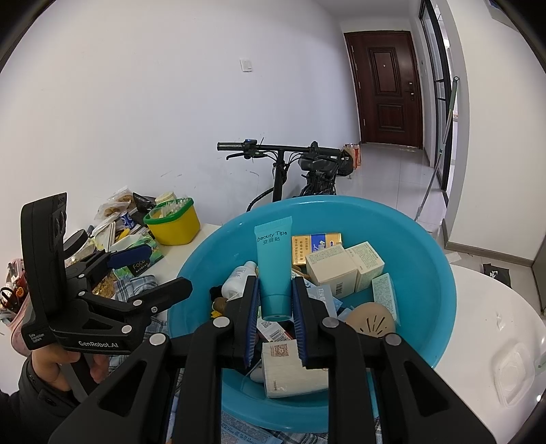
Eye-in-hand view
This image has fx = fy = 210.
The blue basin located at <427, 260> is how far from the camera? Approximately 20.6 cm.
Compute the depth of the surface at <424, 274> in camera coordinates. About 20.4 cm from the camera.
Report the depth value at the surface at <131, 211>. 59.8 cm from the camera.
closest to cam between the surface at <138, 318> and the surface at <121, 214>? The surface at <138, 318>.
If I drew a straight line from the surface at <121, 214> to the blue basin located at <427, 260>, how long would it be? Somewhere around 75.5 cm.
Looking at this photo, what's the depth of the surface at <248, 198>? The surface at <248, 198> sits about 125.8 cm away.
how far away is the surface at <342, 71> from the camera in this shot It's about 230.1 cm away.
